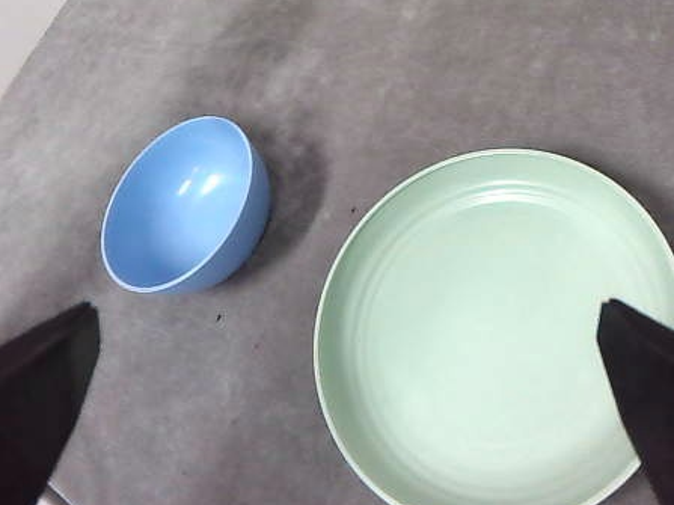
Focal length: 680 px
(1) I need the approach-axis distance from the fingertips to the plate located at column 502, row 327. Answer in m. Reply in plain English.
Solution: 0.20 m or so.
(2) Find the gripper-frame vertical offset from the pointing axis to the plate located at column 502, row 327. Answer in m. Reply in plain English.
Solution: 0.15 m down in the wrist view.
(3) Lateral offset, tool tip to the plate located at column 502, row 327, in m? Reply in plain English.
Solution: My estimate is 0.08 m right.
